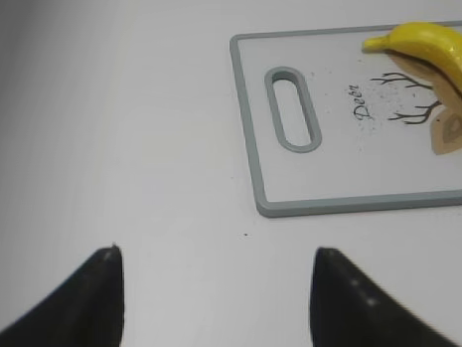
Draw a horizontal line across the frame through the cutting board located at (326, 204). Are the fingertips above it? No.
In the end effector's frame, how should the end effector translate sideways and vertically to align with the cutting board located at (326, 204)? The in-plane displacement from the gripper axis to the cutting board located at (326, 204) amounts to 9.1 cm right and 10.2 cm down.
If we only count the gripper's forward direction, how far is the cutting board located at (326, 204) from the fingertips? The remaining forward travel before the fingers are even with the cutting board located at (326, 204) is 25.3 cm.
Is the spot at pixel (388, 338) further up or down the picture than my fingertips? The spot at pixel (388, 338) is further down in the picture.
